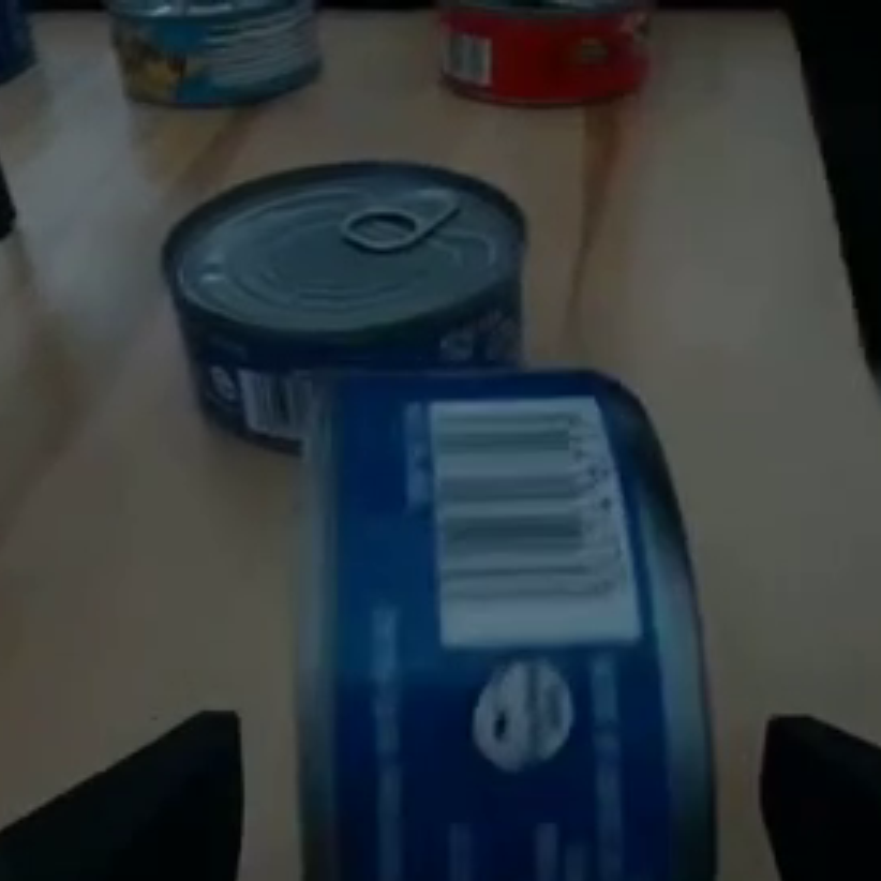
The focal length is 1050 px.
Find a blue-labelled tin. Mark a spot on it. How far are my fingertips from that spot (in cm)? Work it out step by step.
Where the fingertips would meet: pixel (517, 769), depth ≈ 11.0 cm
Blue-labelled tin: pixel (503, 692), depth ≈ 8.3 cm
Ahead = object depth − fingertip depth = 8.3 − 11.0 = -2.7 cm
Right of the fingertips ≈ -0.4 cm
Down from the fingertips ≈ -1.1 cm
Total distance = √(ahead² + right² + down²) = √((-2.7)² + (-0.4)² + (-1.1)²) = 2.9 cm
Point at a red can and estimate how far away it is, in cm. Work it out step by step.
Location: (532, 53)
Opposite edges: (445, 53), (644, 53)
Span in pixels = 644 − 445 = 199 px
Real span ≈ 7.2 cm
Distance = focal length × real span ÷ span in pixels = 1050 × 7.2 ÷ 199 = 38.0 cm
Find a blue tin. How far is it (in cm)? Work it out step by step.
Location: (210, 53)
Opposite edges: (117, 53), (319, 53)
Span in pixels = 319 − 117 = 202 px
Real span ≈ 7.7 cm
Distance = focal length × real span ÷ span in pixels = 1050 × 7.7 ÷ 202 = 40.0 cm
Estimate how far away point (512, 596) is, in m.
0.086
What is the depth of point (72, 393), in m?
0.258
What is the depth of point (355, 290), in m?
0.227
